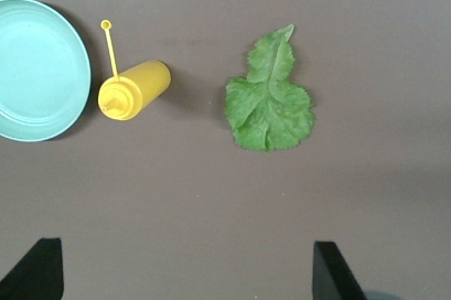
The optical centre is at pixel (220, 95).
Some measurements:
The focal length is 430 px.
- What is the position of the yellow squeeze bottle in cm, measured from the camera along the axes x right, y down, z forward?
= -9.4, -0.2, 43.6
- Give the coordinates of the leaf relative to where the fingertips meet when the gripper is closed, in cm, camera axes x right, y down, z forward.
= 7.4, -4.1, 40.3
